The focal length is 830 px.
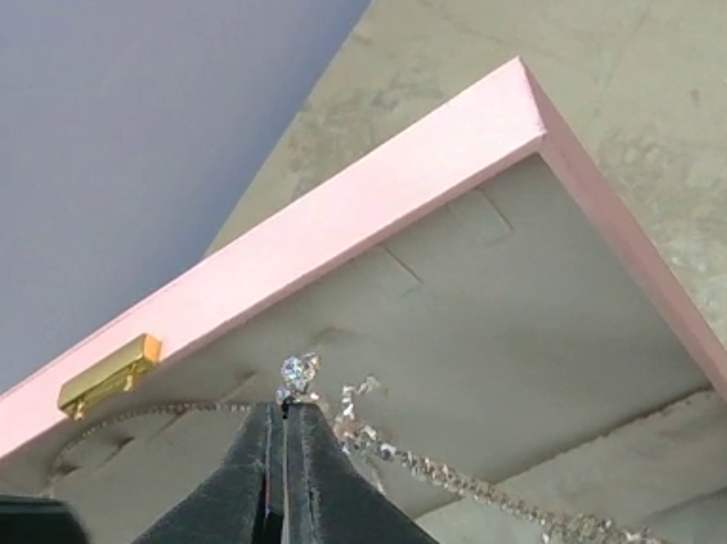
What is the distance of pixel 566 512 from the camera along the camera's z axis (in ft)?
0.866

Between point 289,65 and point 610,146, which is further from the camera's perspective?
point 289,65

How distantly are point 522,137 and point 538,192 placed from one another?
1.5 cm

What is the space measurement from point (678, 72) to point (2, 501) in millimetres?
393

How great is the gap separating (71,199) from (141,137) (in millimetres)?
67

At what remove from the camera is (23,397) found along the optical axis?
8.55 inches

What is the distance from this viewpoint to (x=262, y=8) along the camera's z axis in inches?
24.16

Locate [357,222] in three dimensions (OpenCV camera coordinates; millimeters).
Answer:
(-2, -10, 171)

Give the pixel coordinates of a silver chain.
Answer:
(464, 484)

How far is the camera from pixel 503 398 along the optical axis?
219mm

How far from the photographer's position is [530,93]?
0.523 ft

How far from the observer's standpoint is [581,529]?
0.267m

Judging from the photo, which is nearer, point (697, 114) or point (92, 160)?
point (697, 114)

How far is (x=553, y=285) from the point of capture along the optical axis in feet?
0.616

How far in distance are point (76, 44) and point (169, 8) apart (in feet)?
0.231

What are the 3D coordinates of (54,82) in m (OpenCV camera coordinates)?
(-0.206, -0.126, 0.541)

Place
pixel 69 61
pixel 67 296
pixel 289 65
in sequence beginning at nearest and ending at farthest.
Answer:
pixel 69 61
pixel 67 296
pixel 289 65

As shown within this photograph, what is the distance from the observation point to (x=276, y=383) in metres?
0.205
